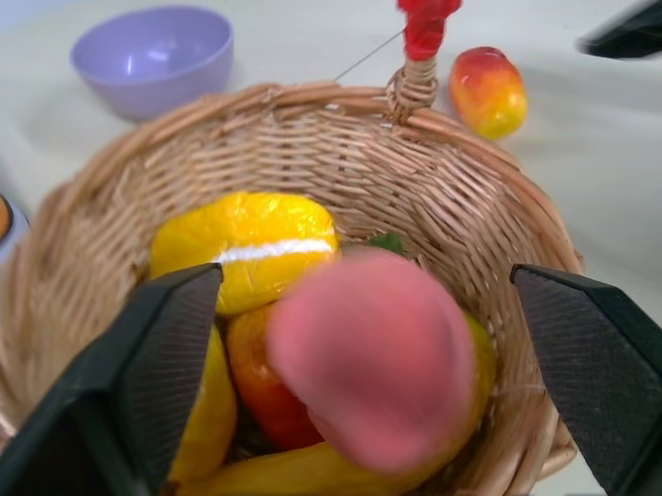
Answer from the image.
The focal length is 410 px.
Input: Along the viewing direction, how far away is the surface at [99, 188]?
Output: That's 16.3 centimeters.
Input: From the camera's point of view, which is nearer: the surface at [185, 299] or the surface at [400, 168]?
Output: It looks like the surface at [185, 299] is nearer.
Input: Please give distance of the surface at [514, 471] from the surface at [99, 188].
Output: That's roughly 17.0 centimeters.
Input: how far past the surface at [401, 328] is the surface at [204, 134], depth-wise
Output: 7.0 centimeters farther.
